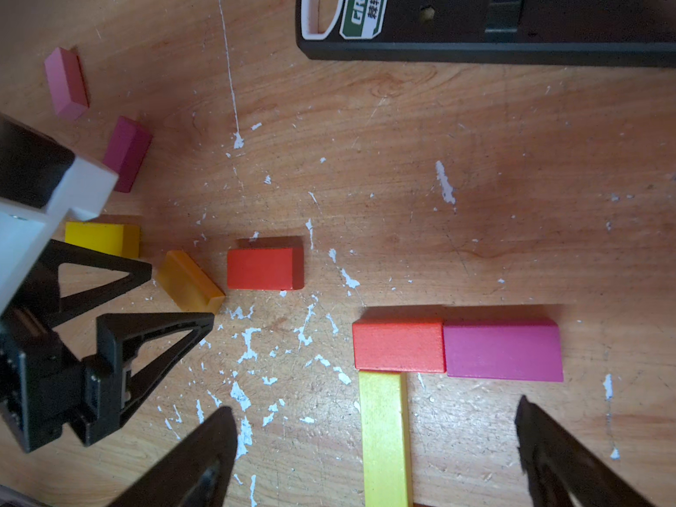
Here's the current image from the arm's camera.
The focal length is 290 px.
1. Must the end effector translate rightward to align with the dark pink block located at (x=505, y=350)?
Yes
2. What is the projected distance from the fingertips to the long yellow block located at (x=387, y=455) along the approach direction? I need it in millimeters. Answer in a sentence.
Along the gripper's pointing direction, the long yellow block located at (x=387, y=455) lies ahead of the fingertips by 51 mm.
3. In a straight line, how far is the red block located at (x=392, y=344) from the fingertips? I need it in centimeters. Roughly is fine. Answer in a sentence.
The distance separating the red block located at (x=392, y=344) from the fingertips is 9 cm.
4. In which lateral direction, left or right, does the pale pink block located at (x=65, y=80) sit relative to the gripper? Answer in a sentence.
Horizontally, the pale pink block located at (x=65, y=80) is offset from the gripper to the left.
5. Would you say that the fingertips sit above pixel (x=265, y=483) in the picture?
Yes.
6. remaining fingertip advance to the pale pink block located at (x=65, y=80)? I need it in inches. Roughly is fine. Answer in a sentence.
The forward offset of the pale pink block located at (x=65, y=80) from the gripper's fingertips along the tool axis is 11 in.
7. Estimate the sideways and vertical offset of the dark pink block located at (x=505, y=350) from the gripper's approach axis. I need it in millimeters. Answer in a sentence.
In the tool frame, pointing the fingers straight at the dark pink block located at (x=505, y=350) calls for a shift of 71 mm to the right and 29 mm down.
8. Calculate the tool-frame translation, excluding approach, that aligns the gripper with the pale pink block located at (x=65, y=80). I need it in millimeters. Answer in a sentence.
To line the gripper up with the pale pink block located at (x=65, y=80) in its own frame, it should move 325 mm to the left and 104 mm up.
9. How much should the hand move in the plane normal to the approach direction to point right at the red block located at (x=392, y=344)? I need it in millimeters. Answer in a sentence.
The sideways and vertical offset from the gripper's axis to the red block located at (x=392, y=344) is 8 mm to the right and 42 mm down.
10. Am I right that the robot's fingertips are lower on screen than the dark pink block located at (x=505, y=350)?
Yes.
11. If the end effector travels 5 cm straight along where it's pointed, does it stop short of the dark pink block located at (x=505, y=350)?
Yes
